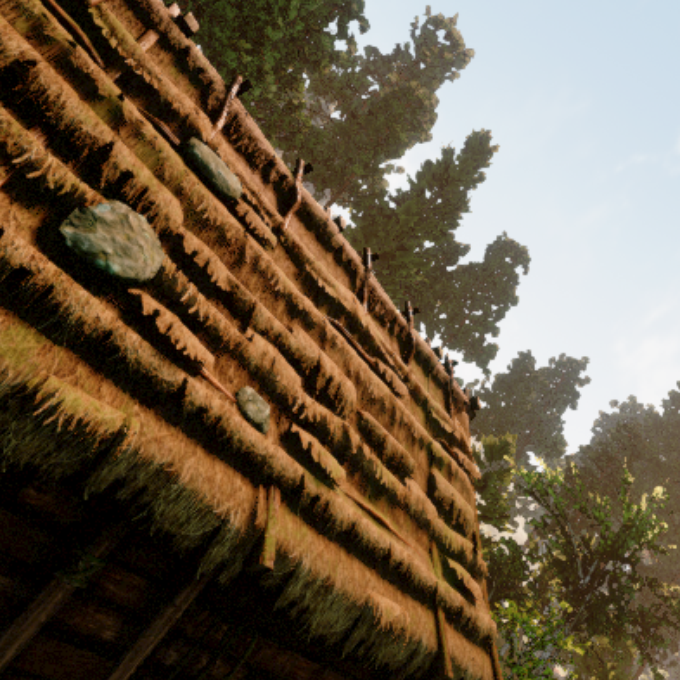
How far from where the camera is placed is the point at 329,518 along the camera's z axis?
7460 millimetres

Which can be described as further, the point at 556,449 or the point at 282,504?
the point at 556,449

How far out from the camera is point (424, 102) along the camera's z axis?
4879 centimetres

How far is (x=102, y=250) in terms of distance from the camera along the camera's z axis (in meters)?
5.47

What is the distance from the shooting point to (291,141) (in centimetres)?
4049

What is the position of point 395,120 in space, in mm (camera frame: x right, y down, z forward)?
(4847, -18829, 45790)

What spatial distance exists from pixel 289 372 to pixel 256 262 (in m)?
1.62

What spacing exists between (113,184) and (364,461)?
16.3 ft

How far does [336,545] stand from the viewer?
7317 mm

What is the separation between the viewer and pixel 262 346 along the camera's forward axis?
23.8 ft

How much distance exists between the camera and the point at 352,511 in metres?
7.57

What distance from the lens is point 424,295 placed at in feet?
173

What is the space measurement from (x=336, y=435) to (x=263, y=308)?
2.06 metres

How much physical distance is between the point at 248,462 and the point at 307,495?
0.89 m

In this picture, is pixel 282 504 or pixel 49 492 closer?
pixel 49 492

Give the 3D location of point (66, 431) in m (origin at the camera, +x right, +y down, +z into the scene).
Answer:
(-2.09, 0.69, 4.77)

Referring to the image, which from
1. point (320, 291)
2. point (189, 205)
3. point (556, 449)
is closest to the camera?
point (189, 205)

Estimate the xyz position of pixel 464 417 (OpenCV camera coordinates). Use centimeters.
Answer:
(308, 187, 1331)

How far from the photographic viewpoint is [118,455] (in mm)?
5029

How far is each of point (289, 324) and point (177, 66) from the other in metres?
4.03

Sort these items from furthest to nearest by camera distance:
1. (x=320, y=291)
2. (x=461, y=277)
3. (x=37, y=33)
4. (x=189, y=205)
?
(x=461, y=277) → (x=320, y=291) → (x=189, y=205) → (x=37, y=33)

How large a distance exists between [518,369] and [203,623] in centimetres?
6106

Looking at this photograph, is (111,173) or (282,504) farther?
(282,504)
